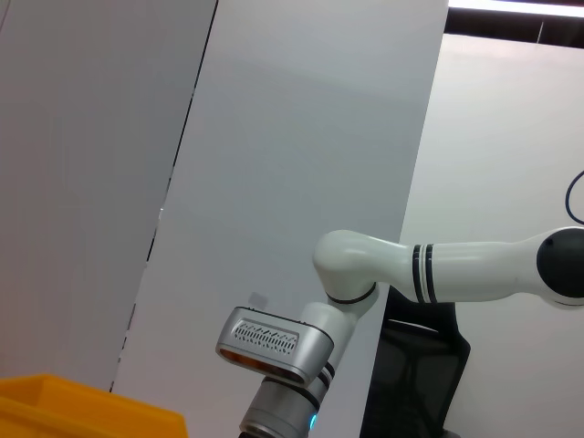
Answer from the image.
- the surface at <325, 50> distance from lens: 94 centimeters.
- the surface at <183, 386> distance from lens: 89 centimeters.
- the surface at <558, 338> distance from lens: 248 centimeters.
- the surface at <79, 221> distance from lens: 74 centimeters.
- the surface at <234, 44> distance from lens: 96 centimeters.
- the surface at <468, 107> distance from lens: 274 centimeters.
